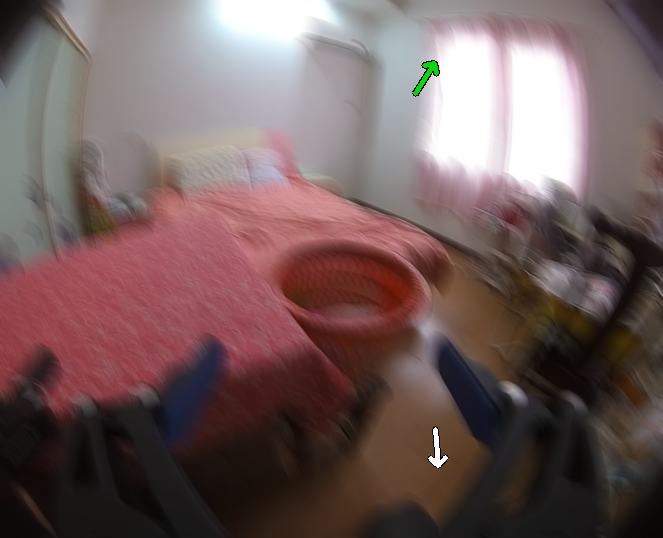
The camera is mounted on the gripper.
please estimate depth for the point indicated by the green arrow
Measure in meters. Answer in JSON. {"value_m": 1.93}
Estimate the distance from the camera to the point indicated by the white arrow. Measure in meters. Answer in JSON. {"value_m": 0.69}
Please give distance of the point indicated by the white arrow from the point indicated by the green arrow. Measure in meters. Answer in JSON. {"value_m": 3.36}
